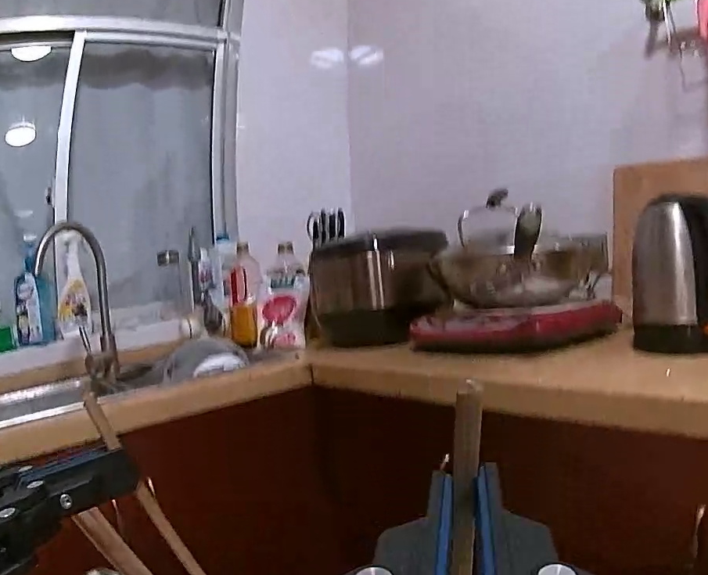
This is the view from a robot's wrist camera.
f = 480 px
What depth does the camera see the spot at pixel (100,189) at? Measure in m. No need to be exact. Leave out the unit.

1.36

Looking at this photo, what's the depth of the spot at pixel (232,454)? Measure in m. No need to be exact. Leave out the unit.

0.78

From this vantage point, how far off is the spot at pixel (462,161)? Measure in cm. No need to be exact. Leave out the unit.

128

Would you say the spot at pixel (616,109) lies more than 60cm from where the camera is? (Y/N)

Y

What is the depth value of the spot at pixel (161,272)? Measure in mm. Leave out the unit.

1455

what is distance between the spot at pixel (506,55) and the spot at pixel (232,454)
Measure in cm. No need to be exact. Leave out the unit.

115

